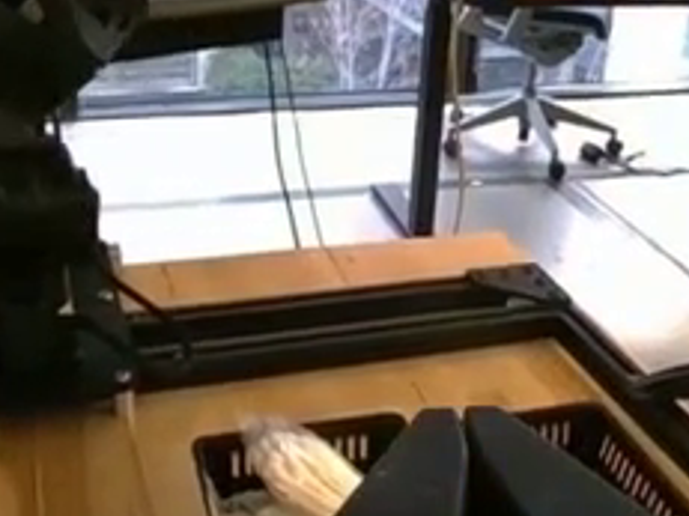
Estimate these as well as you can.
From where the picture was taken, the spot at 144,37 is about 101.8 centimeters away.
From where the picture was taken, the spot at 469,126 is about 361.5 centimeters away.
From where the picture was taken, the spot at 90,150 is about 336.5 centimeters away.
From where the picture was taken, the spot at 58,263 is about 58.4 centimeters away.
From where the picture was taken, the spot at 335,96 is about 368.0 centimeters away.
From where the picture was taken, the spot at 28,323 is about 58.5 centimeters away.
